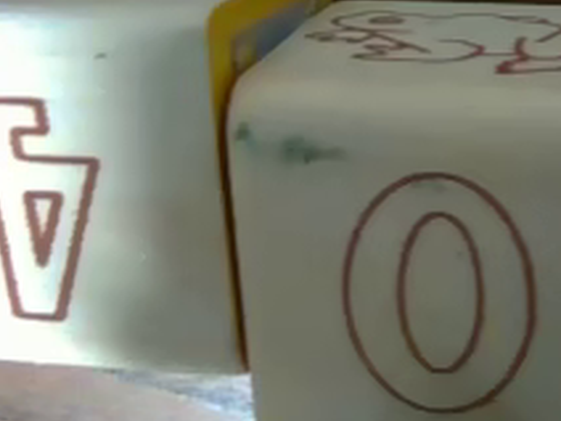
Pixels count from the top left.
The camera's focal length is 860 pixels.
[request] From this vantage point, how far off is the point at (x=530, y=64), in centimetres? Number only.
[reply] 6
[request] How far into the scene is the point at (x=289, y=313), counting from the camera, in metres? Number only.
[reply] 0.06
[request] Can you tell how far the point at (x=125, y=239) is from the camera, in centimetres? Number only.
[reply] 7
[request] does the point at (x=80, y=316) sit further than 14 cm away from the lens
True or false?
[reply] false
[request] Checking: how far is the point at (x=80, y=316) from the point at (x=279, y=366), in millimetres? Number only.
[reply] 15
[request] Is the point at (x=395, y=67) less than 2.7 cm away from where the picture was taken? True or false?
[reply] false
